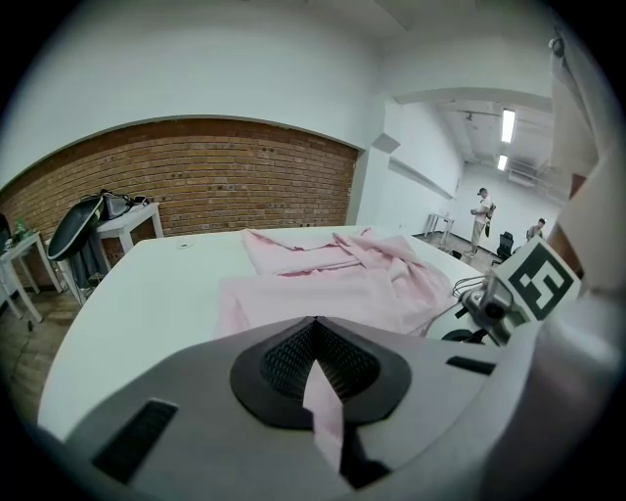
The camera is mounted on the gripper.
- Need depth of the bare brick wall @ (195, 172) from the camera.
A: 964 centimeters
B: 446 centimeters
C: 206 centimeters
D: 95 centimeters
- D
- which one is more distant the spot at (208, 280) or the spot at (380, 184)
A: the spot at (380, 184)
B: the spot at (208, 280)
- A
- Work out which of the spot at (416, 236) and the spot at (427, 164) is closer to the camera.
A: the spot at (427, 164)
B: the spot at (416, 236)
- A
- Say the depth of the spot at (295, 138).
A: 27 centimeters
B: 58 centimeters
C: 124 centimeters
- C
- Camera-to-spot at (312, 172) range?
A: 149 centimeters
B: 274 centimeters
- A
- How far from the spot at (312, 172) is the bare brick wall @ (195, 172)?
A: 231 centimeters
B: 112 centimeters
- B
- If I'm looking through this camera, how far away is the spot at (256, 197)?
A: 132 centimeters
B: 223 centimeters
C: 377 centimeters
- A
